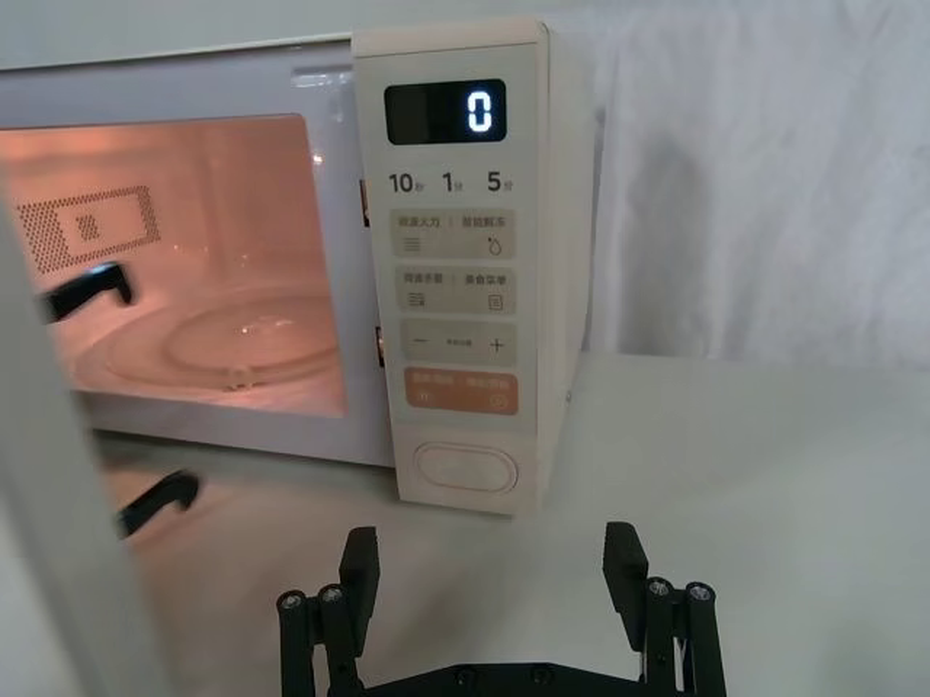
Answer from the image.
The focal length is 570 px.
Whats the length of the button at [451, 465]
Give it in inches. Around 2 inches, longest side.
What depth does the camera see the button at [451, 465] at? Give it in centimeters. Estimated at 31 centimeters.
